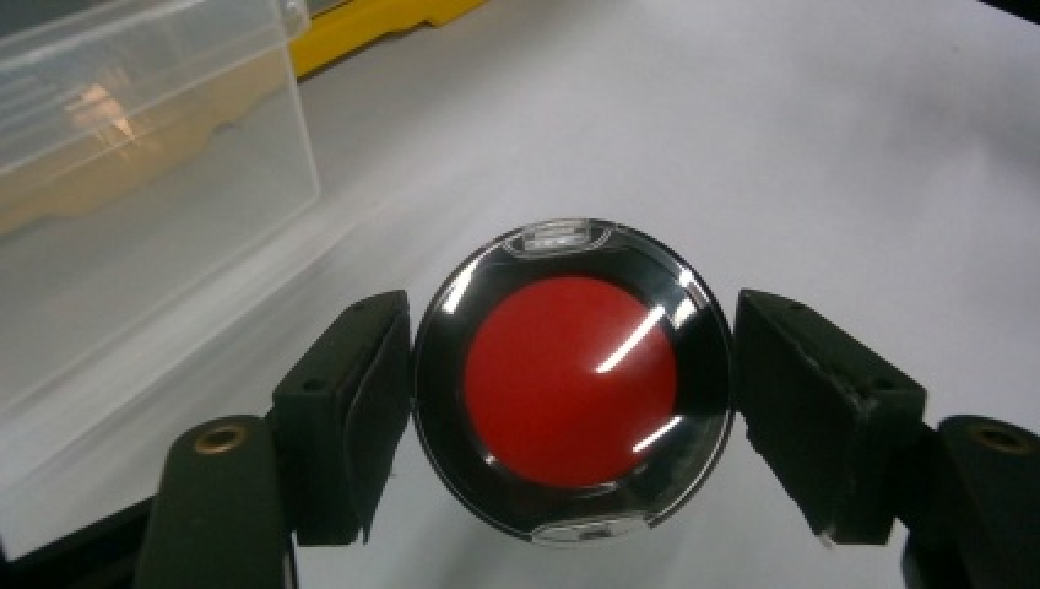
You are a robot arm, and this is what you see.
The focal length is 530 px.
3 cm wide hole, the round red compact @ (570, 379) pass or not
A. No
B. Yes
A
How far away does the round red compact @ (570, 379) sit from the point where this was shot?
A. 1.0 cm
B. 4.1 cm
C. 8.4 cm
D. 2.0 cm
C
